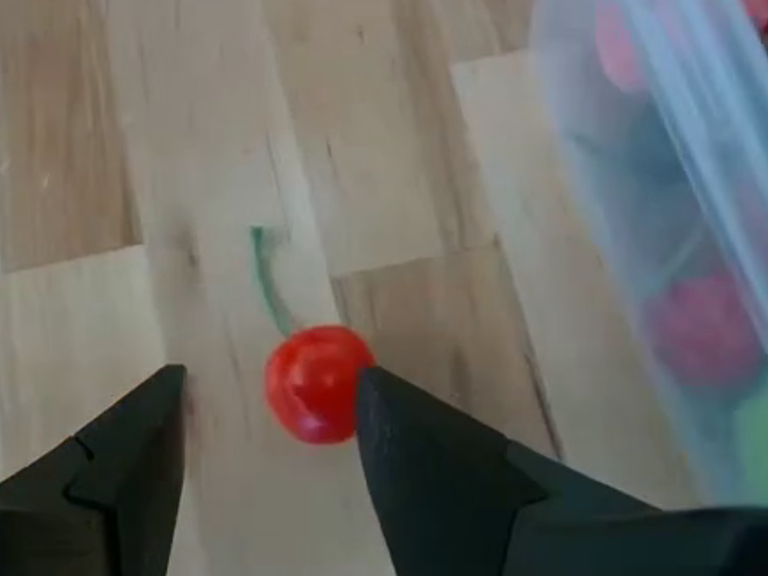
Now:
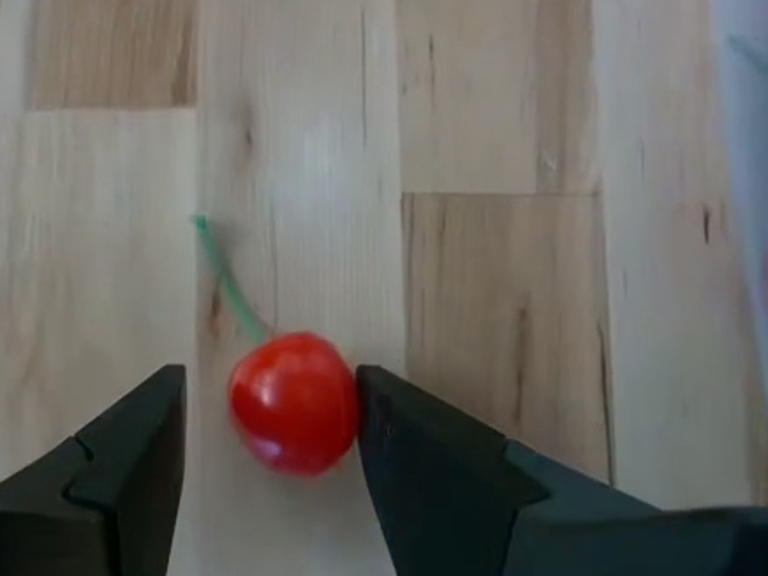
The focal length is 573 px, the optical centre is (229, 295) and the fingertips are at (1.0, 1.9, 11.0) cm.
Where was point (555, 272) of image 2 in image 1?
[476, 317]
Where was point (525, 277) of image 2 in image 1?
[451, 324]
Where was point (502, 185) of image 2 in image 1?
[414, 253]
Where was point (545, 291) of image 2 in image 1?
[471, 335]
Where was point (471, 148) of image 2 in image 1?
[381, 228]
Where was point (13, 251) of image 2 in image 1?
[13, 391]
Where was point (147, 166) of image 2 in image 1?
[111, 299]
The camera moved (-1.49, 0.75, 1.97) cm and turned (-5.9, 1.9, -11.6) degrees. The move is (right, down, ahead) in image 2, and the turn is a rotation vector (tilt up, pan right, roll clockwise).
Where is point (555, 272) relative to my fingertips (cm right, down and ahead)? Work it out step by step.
Same point in image 1: (476, 317)
Lens distortion: small
Corrected for the turn = (476, 317) rotated by (5.9, -1.9, 11.6) degrees = (450, 305)
Shift in x = 450 - 555 = -105 px
Pixels from centre = 450 - 229 = 221 px
Depth = (focal length × move right - pixels from centre × move ahead) / shift = (573 × (-1.49) - 221 × 1.97) / (-105) = (-853.77 - 435.37) / (-105) = -1289.14 / (-105) = 12.3 cm
Right of the camera = (x - centre x) × depth / focal length = (555 - 229) × 12.3 / 573 = 7.0 cm
Down from the camera = (y - centre y) × depth / focal length = (272 - 295) × 12.3 / 573 = -0.5 cm
From the fingertips = (right, down, depth) - fingertips = (7.0, -0.5, 12.3) - (1.0, 1.9, 11.0) = (6.0, -2.4, 1.3) cm
Would the fingertips close on that exact spot? no
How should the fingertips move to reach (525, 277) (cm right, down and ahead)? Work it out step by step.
Same point in image 1: (451, 324)
Lens distortion: small
Corrected for the turn = (451, 324) rotated by (5.9, -1.9, 11.6) degrees = (424, 307)
Shift in x = 424 - 525 = -101 px
Pixels from centre = 424 - 229 = 195 px
Depth = (focal length × move right - pixels from centre × move ahead) / shift = (573 × (-1.49) - 195 × 1.97) / (-101) = (-853.77 - 384.15) / (-101) = -1237.92 / (-101) = 12.3 cm
Right of the camera = (x - centre x) × depth / focal length = (525 - 229) × 12.3 / 573 = 6.4 cm
Down from the camera = (y - centre y) × depth / focal length = (277 - 295) × 12.3 / 573 = -0.4 cm
From the fingertips = (right, down, depth) - fingertips = (6.4, -0.4, 12.3) - (1.0, 1.9, 11.0) = (5.4, -2.3, 1.3) cm
Would the fingertips close on that exact spot? no
